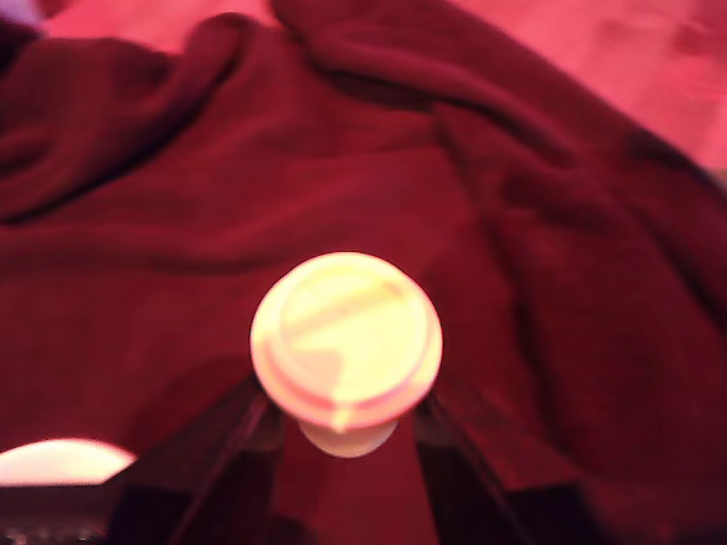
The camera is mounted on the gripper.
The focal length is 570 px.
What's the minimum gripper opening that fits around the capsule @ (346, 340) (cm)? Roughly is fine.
I'd say 3 cm.
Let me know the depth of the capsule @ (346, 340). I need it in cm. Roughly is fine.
11 cm, roughly.
